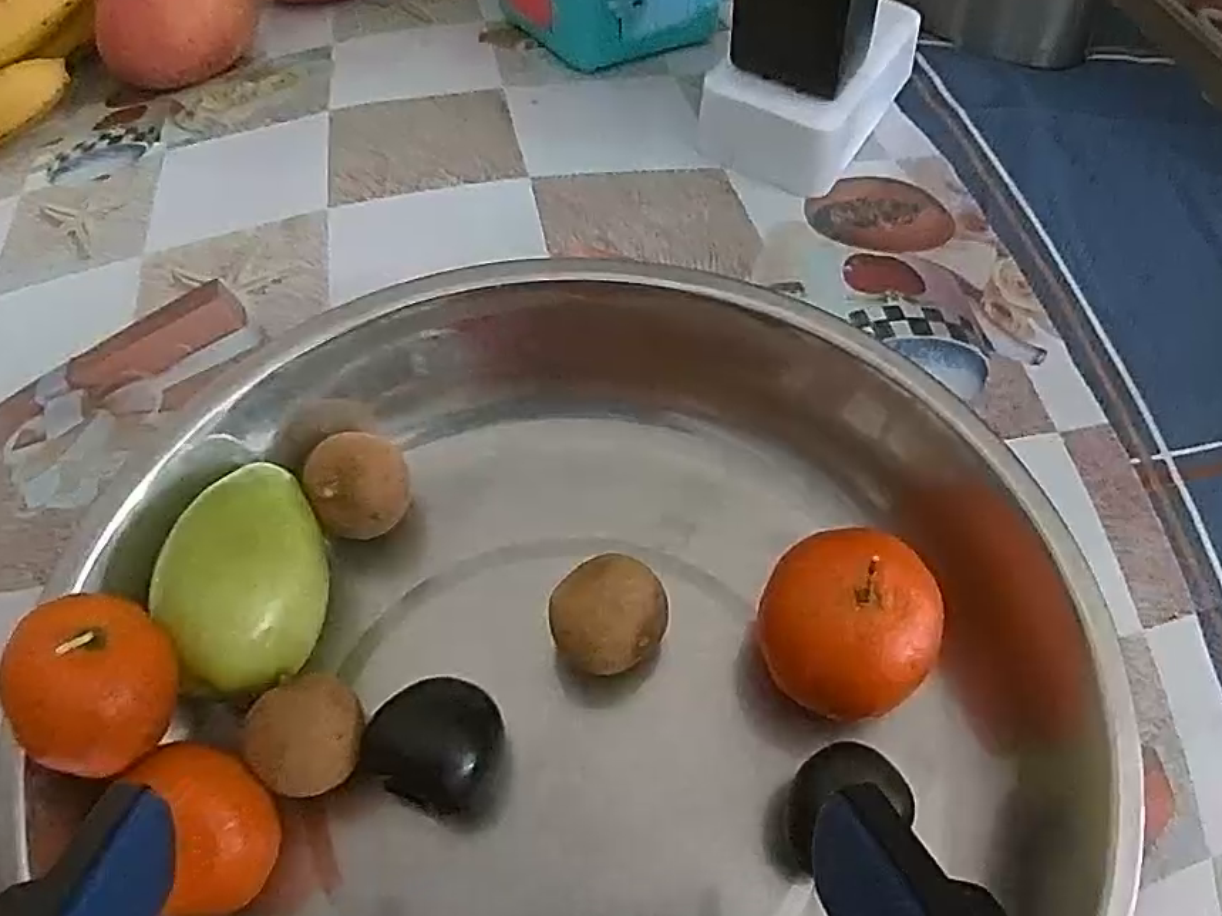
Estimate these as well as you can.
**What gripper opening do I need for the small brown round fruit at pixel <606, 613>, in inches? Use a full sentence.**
The span of the small brown round fruit at pixel <606, 613> from edge to edge is 1.0 in.

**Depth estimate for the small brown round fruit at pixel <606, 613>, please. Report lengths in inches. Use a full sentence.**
From the lens, the small brown round fruit at pixel <606, 613> is about 6.9 in away.

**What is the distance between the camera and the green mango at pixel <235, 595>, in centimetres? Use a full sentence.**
Measured from the camera, the green mango at pixel <235, 595> is 17.5 cm away.

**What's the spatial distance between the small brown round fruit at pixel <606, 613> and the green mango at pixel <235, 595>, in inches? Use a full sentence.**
The straight-line distance between the small brown round fruit at pixel <606, 613> and the green mango at pixel <235, 595> is 3.0 in.

